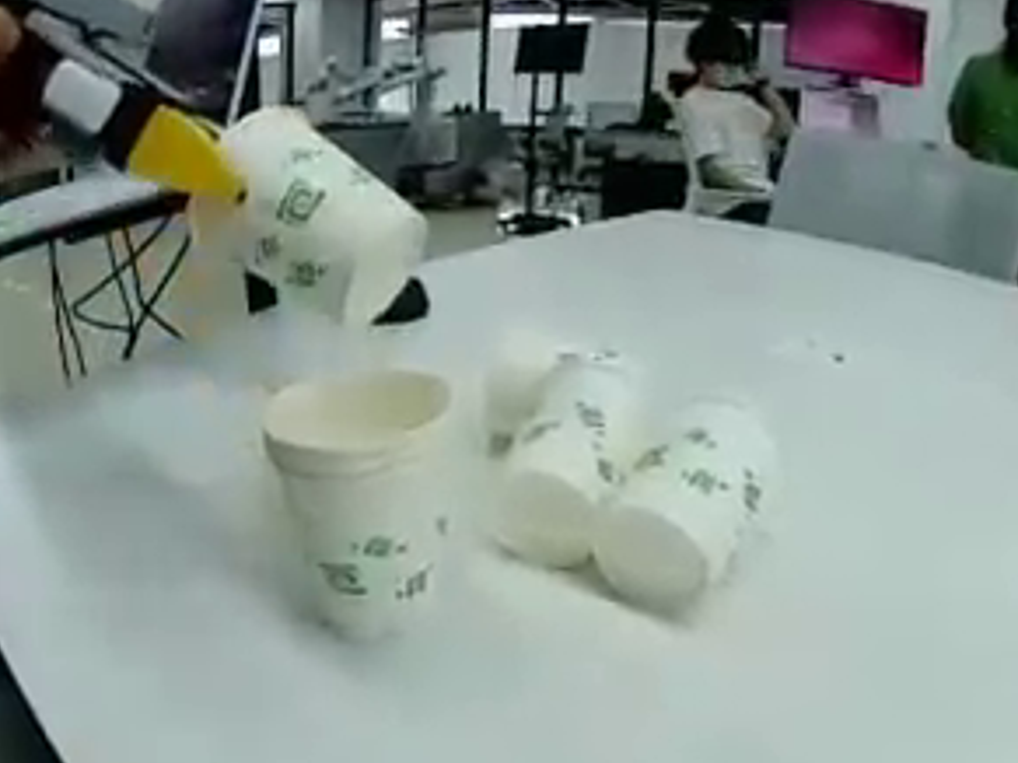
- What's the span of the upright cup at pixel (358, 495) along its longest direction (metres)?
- 0.106 m.
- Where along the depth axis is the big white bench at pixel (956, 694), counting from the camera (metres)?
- 0.263 m.
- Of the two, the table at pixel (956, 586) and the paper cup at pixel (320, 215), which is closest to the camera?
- The paper cup.
